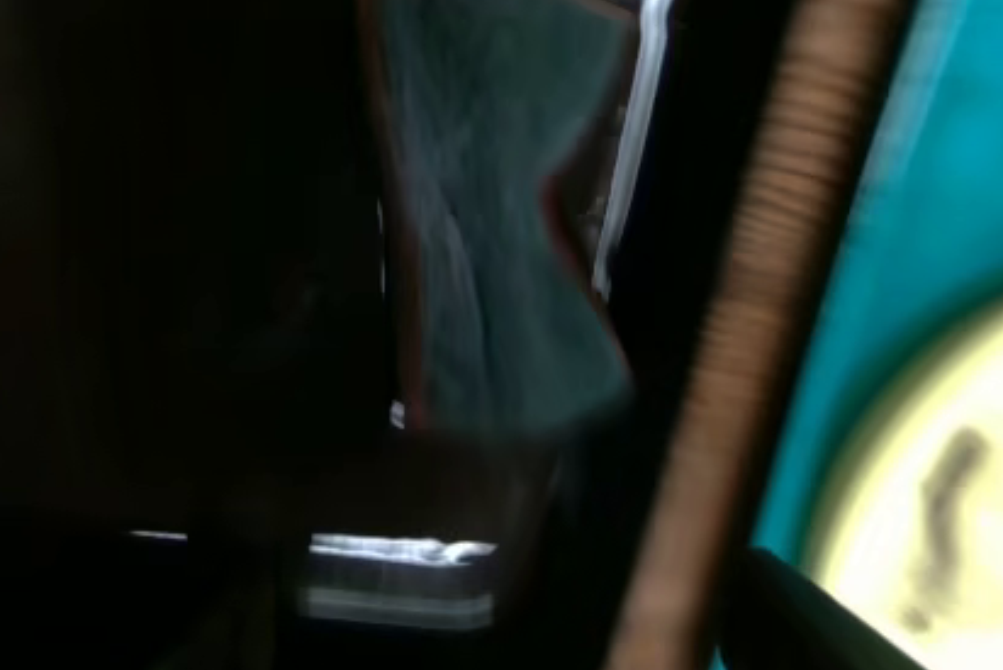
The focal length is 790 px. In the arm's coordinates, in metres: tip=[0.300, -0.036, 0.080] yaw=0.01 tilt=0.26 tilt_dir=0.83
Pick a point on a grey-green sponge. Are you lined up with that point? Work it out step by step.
Grey-green sponge: at (488, 208)
Going straight down, the gripper lands at: (428, 349)
Offset right in the picture ≈ 0.013 m
Offset up in the picture ≈ 0.032 m
Picture right, in the arm's axes = (cos(yaw), sin(yaw)) = (cos(0.01), sin(0.01)) = (1.000, 0.010)
Picture up, in the arm's axes = (-sin(yaw), cos(yaw)) = (-0.010, 1.000)
Move = offset right × picture right + offset up × picture up = 0.013 × (1.000, 0.010) + 0.032 × (-0.010, 1.000) = (0.013, 0.032) m
Target = tip + move = (0.300, -0.036) + (0.013, 0.032) = (0.313, -0.004) m
Distance to move = √(0.013² + 0.032²) = 0.035 m
Lined up (within 0.02 m)? 0.035 ≥ 0.02, so no
